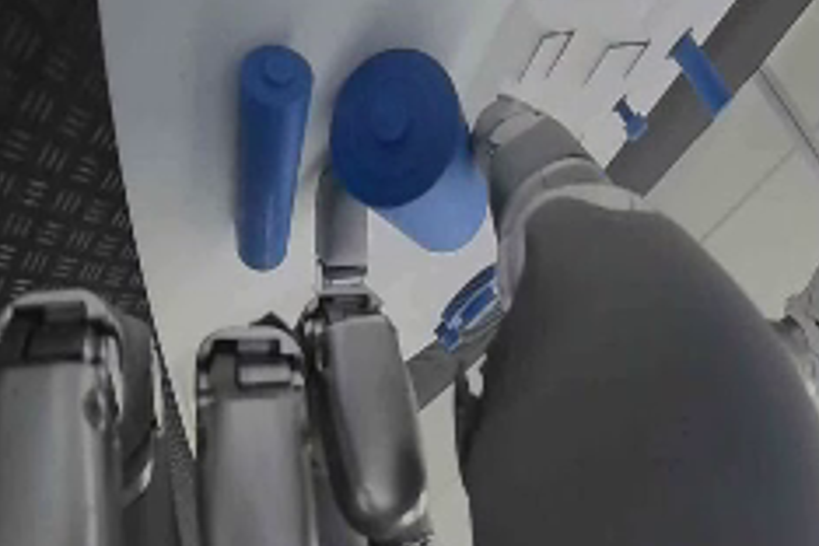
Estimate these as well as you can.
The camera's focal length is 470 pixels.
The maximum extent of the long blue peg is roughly 46 mm.
